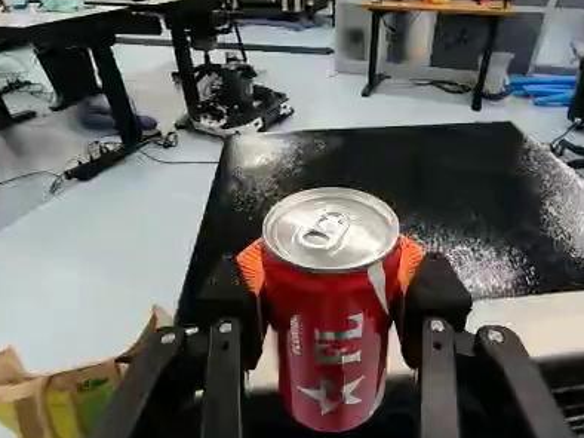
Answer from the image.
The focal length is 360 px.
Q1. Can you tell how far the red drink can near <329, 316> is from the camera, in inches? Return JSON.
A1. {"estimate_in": 5.3}

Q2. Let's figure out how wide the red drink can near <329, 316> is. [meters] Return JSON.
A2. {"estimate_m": 0.047}

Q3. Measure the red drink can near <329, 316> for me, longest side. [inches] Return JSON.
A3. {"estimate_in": 4.6}

